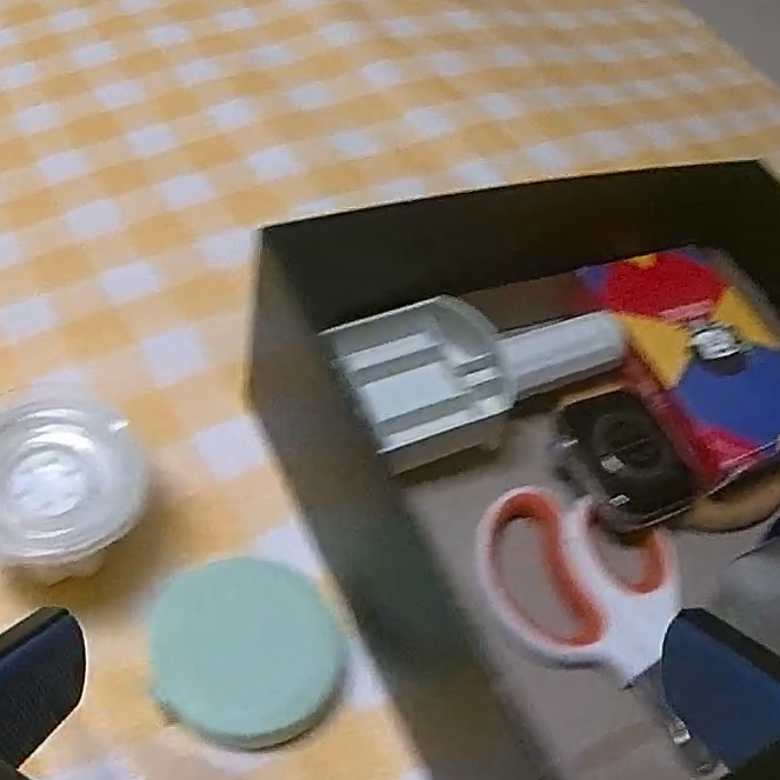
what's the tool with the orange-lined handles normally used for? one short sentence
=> It's a pair of scissors, used for cutting things like paper or tape.
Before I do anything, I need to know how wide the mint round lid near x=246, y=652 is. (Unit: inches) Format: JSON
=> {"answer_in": 2.0}
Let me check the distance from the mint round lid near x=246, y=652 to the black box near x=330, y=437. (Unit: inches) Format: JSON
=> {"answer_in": 2.3}
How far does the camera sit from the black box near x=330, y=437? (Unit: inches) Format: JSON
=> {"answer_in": 8.5}
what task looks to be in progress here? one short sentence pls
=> The gripper seems to be moving small items into or out of an open box on a table.
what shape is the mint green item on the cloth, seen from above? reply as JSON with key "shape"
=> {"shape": "round"}
